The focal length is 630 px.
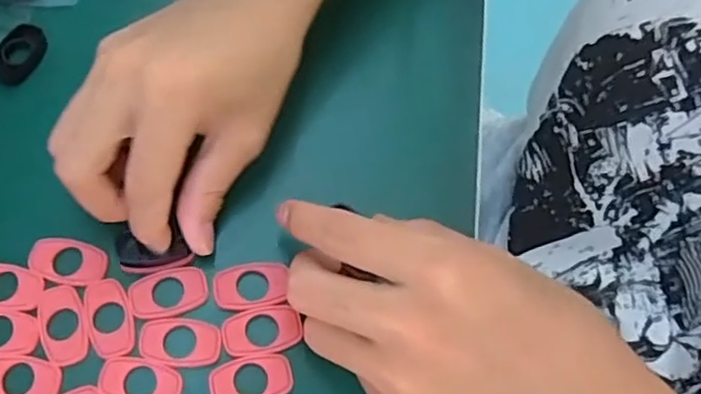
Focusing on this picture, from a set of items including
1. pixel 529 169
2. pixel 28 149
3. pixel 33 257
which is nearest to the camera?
pixel 33 257

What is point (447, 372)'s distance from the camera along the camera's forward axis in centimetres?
21.1

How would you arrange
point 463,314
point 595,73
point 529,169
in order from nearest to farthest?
1. point 463,314
2. point 595,73
3. point 529,169

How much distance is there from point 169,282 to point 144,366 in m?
0.036

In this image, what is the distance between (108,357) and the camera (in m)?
0.239

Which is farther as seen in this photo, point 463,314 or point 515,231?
point 515,231

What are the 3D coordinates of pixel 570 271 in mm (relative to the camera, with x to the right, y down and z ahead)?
(115, 40, 355)

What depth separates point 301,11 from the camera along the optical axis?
0.265 m

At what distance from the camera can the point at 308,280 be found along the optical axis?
22.3cm

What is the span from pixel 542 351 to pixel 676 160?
0.143 metres

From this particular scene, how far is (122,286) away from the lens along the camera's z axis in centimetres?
25.1

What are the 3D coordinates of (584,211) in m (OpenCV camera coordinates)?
(0.118, 0.008, 0.343)

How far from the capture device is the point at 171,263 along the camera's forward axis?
0.842 ft

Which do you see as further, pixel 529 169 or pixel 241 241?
pixel 529 169

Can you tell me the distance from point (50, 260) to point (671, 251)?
0.935ft

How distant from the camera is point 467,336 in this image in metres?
0.209

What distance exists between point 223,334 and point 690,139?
0.718 ft

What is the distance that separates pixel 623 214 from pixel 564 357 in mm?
144

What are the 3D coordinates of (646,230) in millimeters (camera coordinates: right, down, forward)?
(142, 16, 329)

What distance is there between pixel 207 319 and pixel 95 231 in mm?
63

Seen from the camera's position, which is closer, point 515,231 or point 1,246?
point 1,246

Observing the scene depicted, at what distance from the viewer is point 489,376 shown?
0.211 metres

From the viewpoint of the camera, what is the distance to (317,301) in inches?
8.66
